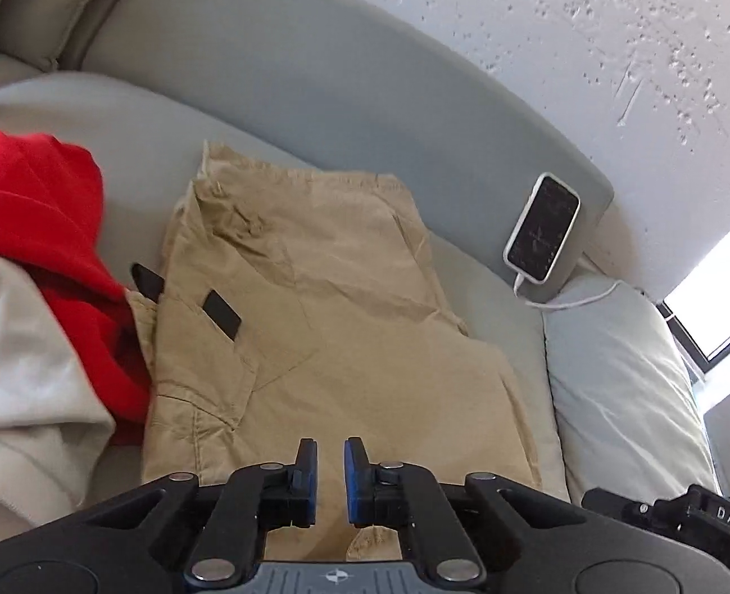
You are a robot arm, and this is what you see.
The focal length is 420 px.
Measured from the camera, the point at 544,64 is 62.0 cm away.
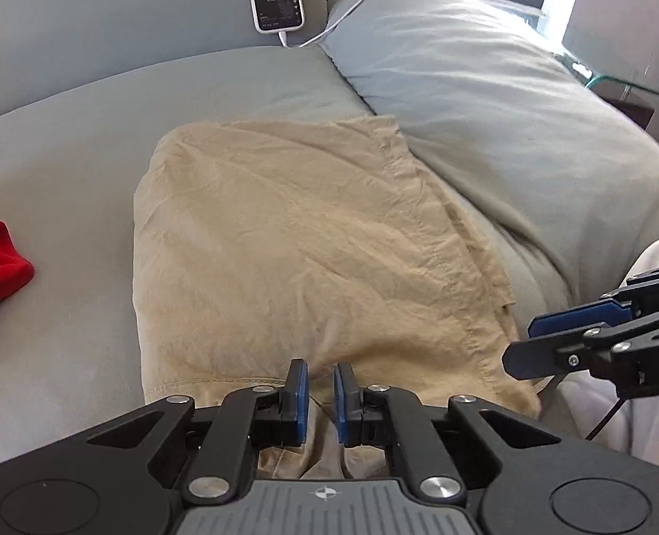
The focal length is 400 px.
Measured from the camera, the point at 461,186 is 34.6 cm away.
